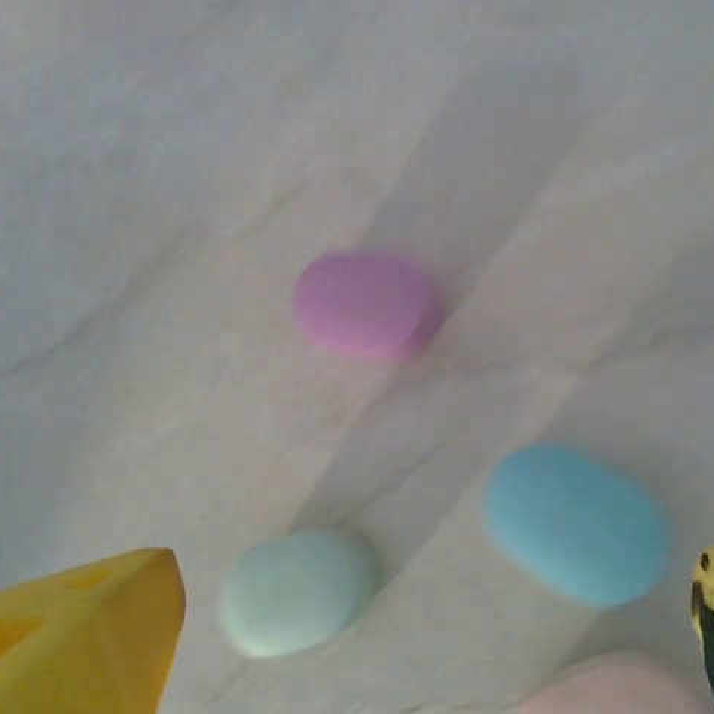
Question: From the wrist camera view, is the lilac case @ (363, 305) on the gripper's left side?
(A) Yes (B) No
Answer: (A) Yes

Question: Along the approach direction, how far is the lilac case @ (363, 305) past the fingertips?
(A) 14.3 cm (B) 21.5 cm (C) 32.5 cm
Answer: (A) 14.3 cm

